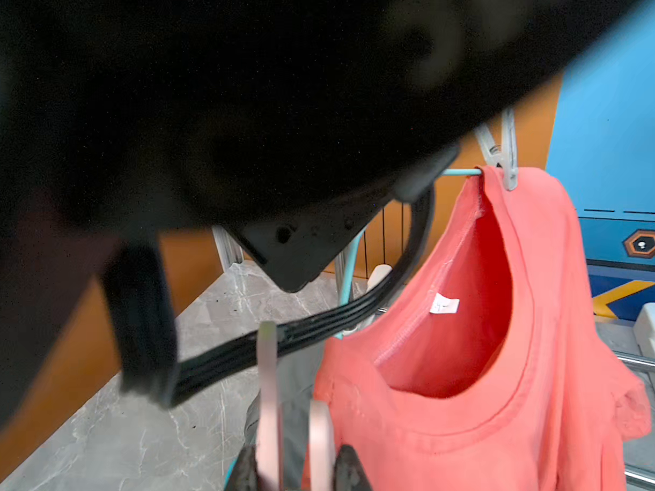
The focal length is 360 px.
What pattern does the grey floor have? The grey floor has a marble-like pattern with thin, pale veins.
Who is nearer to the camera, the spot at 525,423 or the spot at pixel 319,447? The spot at pixel 319,447.
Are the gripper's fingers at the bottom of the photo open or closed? Slightly open
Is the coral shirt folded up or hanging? The coral shirt is hanging up.
